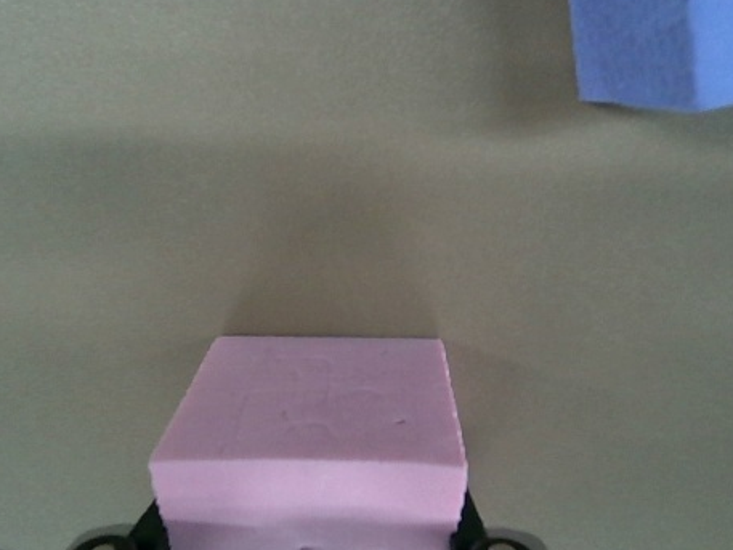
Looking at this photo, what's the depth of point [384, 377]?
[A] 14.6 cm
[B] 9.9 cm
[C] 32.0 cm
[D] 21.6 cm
[A] 14.6 cm
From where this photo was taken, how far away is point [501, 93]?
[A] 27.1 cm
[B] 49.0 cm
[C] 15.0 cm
[C] 15.0 cm
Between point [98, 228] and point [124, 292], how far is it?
1.8 cm
